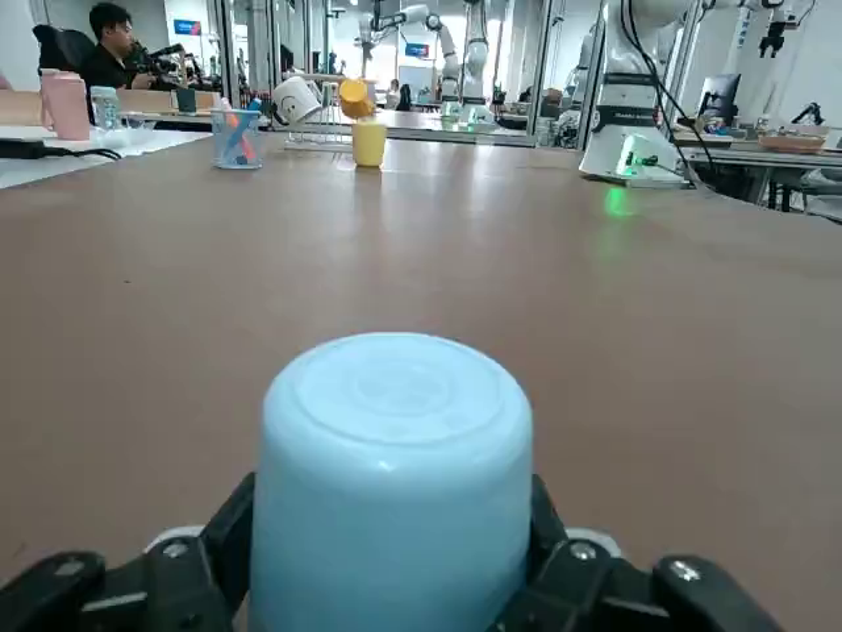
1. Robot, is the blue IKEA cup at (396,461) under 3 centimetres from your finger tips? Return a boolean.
False
